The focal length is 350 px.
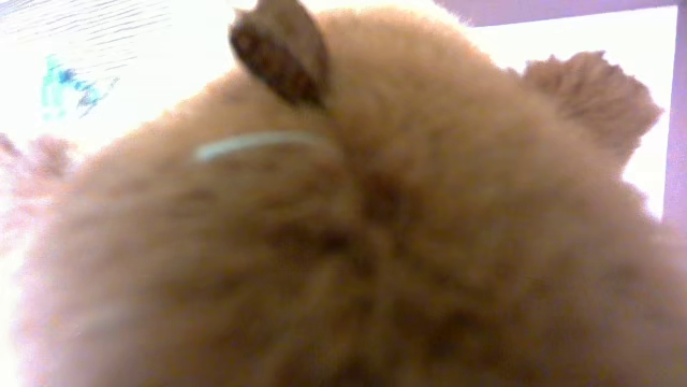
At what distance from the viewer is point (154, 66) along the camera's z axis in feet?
0.88

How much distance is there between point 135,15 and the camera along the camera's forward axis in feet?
0.89

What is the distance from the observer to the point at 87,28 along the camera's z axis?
0.29m

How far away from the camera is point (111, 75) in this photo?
0.930 ft

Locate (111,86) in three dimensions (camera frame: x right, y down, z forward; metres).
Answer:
(-0.189, -0.087, 0.284)

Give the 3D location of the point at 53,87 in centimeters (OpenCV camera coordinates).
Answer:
(-17.2, -6.2, 20.6)

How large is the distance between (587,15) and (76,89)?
0.959 ft

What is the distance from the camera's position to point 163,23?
0.26 meters

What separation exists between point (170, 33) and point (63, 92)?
8.9 cm

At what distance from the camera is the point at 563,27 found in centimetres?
17.8

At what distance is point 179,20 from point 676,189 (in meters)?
0.32

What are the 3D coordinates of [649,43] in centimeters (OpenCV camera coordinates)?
(15.1, -7.2, 16.8)

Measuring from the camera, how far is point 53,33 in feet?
0.99

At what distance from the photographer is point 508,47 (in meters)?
0.19

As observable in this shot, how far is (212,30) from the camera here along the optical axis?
0.25m
